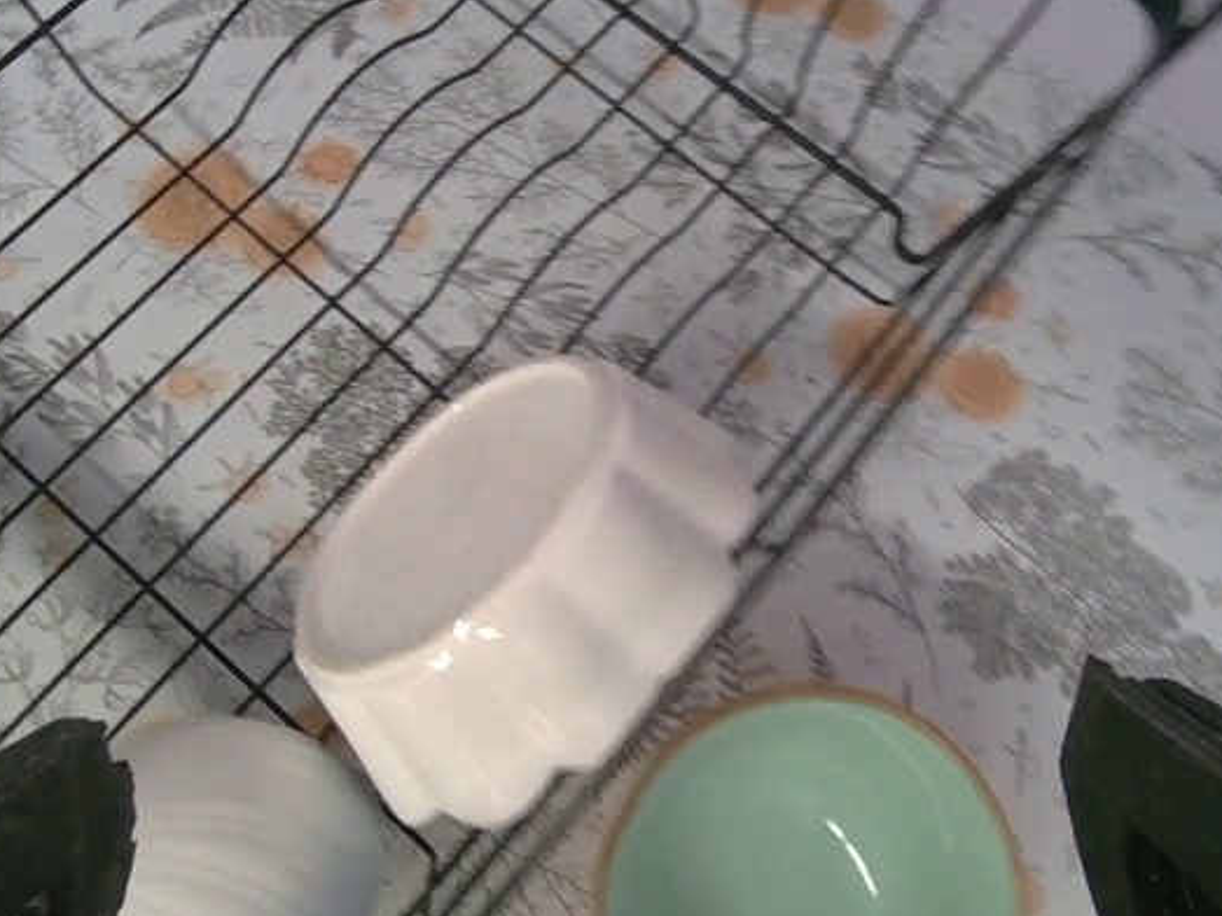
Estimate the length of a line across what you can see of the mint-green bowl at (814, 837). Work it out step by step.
Physical size ~ 11.0 cm
Edges: (613, 827), (1008, 827)
Size in pixels = 1008 - 613 = 395 px
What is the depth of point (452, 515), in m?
0.273
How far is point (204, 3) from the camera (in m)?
0.429
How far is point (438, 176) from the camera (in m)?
0.383
